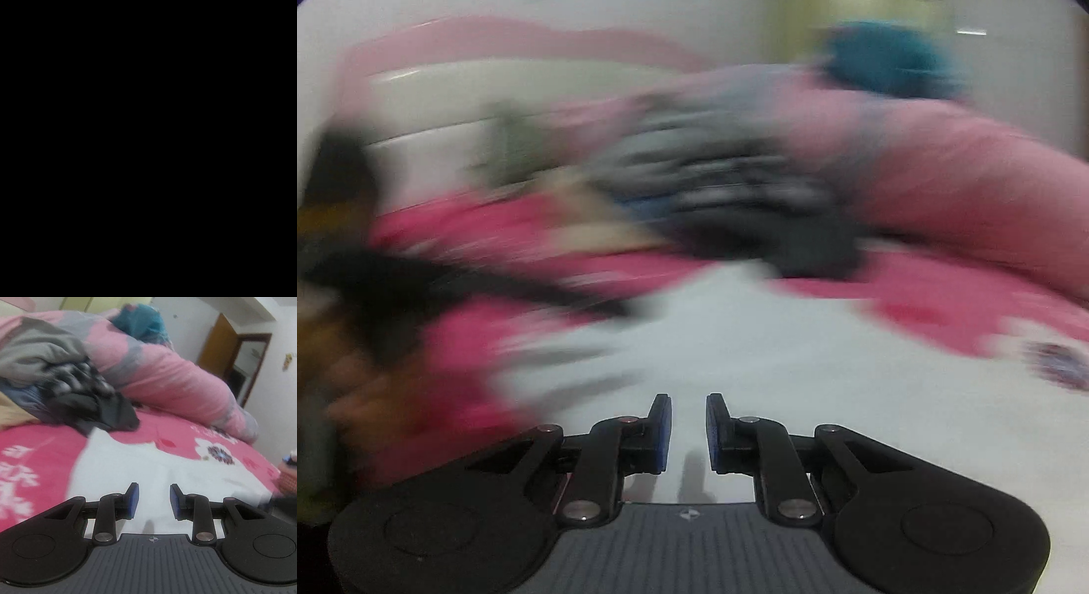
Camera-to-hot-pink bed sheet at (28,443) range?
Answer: The camera is 232 mm from the hot-pink bed sheet at (28,443).
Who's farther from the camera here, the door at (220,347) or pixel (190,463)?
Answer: That's the door at (220,347).
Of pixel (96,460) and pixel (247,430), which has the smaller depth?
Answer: Looks like pixel (96,460).
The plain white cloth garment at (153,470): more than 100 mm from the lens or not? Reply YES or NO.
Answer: YES.
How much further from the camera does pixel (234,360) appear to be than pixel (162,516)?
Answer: 2192 mm farther.
